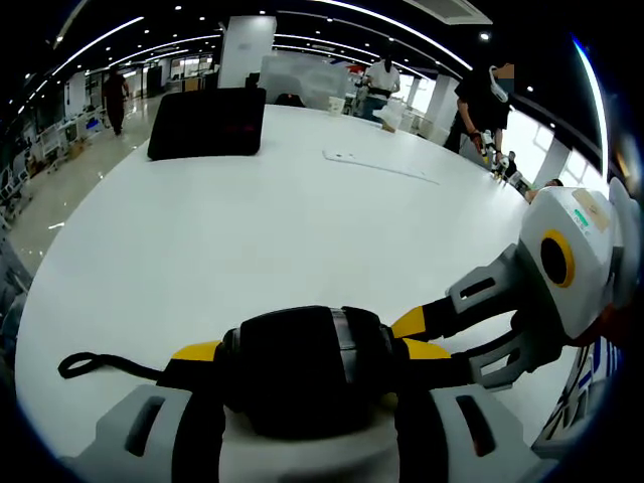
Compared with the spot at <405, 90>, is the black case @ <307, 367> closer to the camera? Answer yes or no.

Yes

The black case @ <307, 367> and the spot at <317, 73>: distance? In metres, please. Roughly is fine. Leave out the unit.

1.18

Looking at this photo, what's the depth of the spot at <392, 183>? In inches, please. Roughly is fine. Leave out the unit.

15

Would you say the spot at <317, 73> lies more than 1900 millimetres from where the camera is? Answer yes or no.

No

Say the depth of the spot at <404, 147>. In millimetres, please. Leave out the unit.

654

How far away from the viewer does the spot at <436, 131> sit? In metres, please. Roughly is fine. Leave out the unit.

4.42

